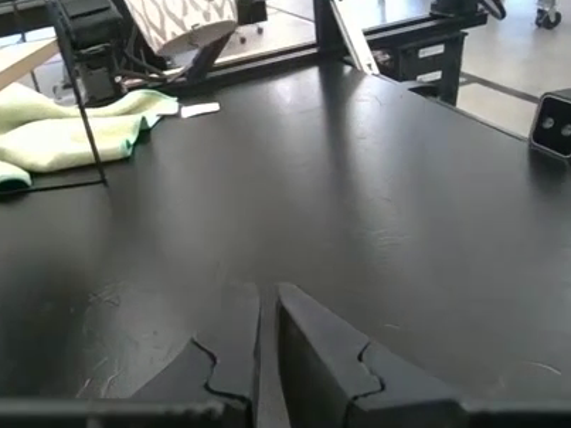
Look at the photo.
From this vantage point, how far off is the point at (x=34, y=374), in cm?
26.0 cm from the camera.

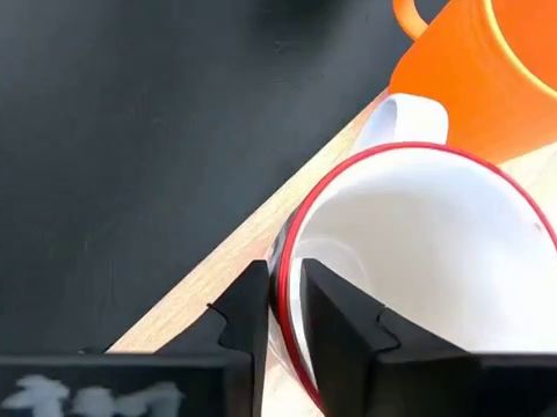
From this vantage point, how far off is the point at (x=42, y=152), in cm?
32.0 cm from the camera.

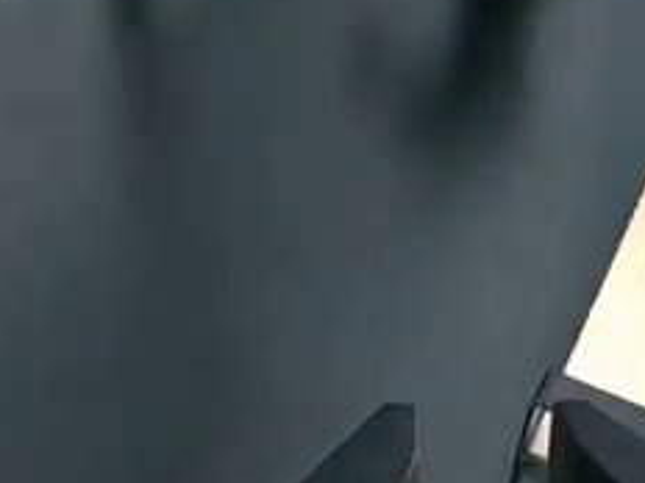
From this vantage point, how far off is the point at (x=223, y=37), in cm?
62.8 cm from the camera.

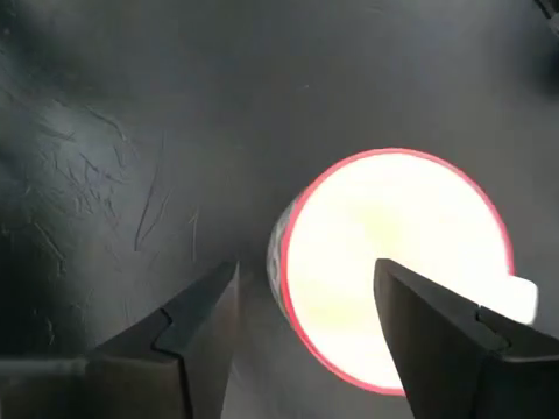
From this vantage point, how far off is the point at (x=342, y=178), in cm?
12.3 cm from the camera.

